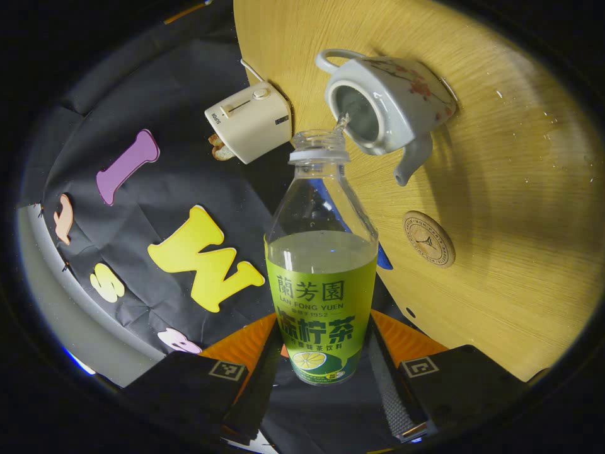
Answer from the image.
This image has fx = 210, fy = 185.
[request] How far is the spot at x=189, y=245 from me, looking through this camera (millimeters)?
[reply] The camera is 575 mm from the spot at x=189, y=245.
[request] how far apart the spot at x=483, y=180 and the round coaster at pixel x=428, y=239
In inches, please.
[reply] I get 6 in.
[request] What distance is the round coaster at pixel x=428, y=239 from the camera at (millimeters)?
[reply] Maybe 247 mm.
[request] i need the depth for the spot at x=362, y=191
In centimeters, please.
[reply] 36 cm, roughly.
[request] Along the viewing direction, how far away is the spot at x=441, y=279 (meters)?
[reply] 0.27 m from the camera.
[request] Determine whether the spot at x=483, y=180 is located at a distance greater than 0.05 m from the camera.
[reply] yes
